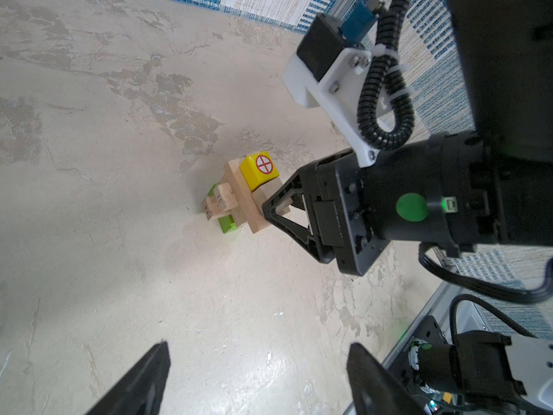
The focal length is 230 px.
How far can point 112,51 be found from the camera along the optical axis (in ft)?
1.054

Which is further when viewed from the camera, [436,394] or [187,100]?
[436,394]

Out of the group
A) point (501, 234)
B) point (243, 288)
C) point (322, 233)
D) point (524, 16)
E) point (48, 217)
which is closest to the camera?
point (524, 16)

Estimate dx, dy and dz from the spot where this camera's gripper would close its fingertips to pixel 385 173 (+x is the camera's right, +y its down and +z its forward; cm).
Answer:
(7.2, -6.7, 4.7)

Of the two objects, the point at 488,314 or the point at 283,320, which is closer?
the point at 283,320

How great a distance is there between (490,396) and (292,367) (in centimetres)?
24.2

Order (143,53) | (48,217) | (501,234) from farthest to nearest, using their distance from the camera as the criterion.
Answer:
(143,53) > (48,217) > (501,234)

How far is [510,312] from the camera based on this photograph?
600 mm

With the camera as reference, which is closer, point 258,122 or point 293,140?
point 258,122

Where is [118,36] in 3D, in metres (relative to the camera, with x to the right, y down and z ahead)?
(-0.246, -0.249, 0.335)

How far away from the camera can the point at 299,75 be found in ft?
0.511

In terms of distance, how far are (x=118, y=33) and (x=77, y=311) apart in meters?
0.375

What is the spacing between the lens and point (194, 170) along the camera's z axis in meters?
0.328

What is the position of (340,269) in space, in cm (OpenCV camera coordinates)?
(4.0, 3.7, 15.3)

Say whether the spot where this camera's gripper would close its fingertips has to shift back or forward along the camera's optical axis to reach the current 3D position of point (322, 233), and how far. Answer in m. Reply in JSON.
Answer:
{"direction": "forward", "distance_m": 0.061}

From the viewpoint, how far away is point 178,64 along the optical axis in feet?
1.245

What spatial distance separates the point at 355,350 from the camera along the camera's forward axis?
98 mm

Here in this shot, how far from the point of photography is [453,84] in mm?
551

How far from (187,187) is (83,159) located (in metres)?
0.120

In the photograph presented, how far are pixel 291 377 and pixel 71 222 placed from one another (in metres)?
0.308

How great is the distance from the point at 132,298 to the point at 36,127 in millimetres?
210

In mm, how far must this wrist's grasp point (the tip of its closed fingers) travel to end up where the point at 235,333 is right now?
216

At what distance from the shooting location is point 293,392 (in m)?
0.300

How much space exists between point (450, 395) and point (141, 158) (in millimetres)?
567

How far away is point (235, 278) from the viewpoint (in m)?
0.308

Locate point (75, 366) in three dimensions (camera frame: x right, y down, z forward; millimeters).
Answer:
(-180, 133, 199)

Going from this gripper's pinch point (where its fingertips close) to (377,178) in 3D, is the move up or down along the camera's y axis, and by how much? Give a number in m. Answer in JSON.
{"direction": "up", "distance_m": 0.064}
